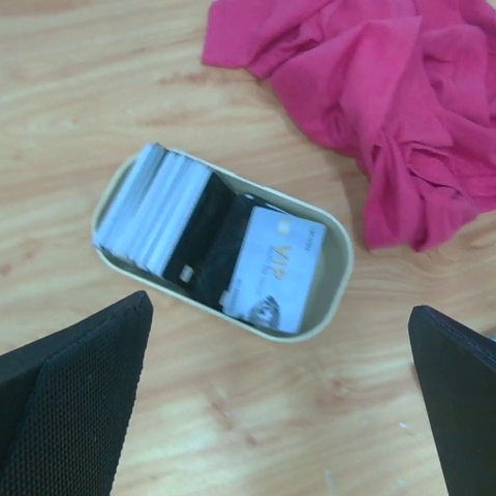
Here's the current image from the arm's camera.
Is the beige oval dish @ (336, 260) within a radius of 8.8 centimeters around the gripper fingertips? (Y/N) N
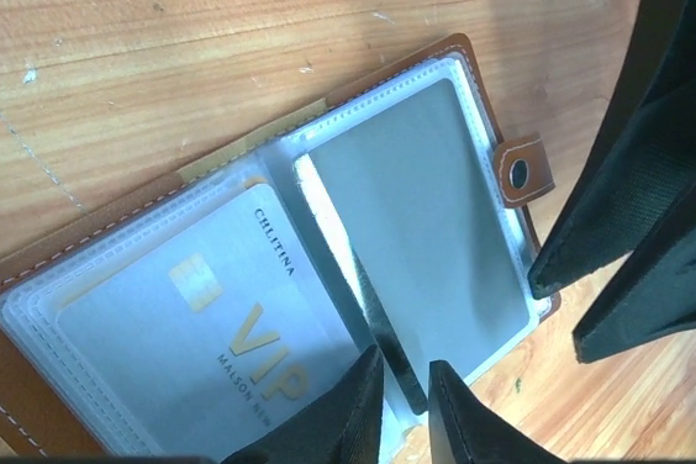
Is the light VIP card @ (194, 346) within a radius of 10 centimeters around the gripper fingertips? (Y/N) Y
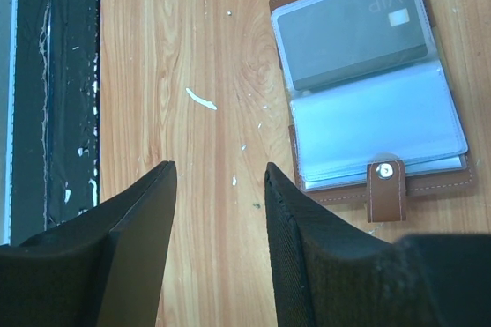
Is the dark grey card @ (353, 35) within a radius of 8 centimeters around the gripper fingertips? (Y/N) N
